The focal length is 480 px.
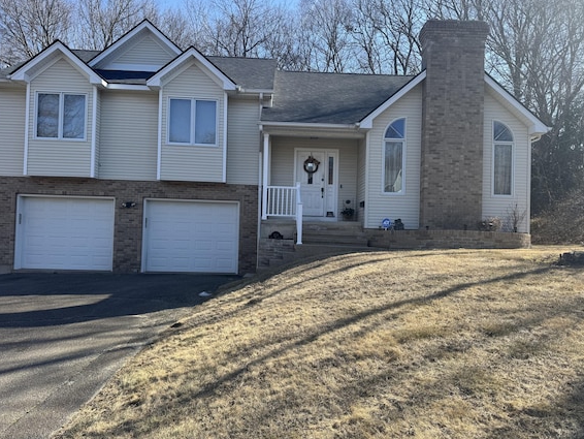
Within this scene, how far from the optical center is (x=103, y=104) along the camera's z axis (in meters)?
14.6

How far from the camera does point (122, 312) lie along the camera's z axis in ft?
28.1

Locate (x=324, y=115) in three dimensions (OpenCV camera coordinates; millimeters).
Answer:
(967, -3093, 14277)

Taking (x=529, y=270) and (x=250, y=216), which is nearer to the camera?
(x=529, y=270)

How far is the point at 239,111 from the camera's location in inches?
584

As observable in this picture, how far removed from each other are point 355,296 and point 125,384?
3.02 metres

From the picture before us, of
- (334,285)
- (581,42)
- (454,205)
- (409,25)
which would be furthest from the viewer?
(409,25)

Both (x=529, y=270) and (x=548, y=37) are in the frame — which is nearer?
(x=529, y=270)

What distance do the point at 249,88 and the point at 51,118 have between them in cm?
587

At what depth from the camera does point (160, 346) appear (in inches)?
236

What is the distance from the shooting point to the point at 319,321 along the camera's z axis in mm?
5530

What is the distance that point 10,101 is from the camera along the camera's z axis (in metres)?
14.5

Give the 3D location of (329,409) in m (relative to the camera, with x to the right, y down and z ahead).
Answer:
(0.28, 1.41, 3.56)

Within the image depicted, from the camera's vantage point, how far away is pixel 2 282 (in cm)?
1231

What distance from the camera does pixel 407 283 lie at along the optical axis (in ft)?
21.6

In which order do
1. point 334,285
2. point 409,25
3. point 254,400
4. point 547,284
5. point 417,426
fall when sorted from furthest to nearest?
point 409,25, point 334,285, point 547,284, point 254,400, point 417,426

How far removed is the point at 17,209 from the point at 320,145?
9.37 meters

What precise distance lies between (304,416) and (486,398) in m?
1.31

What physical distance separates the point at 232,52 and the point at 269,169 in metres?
18.6

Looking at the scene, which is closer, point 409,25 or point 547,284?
point 547,284

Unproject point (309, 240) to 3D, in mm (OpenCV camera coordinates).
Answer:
(448, 542, 12579)

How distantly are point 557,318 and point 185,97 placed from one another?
11998 millimetres

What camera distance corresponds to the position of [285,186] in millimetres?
14637
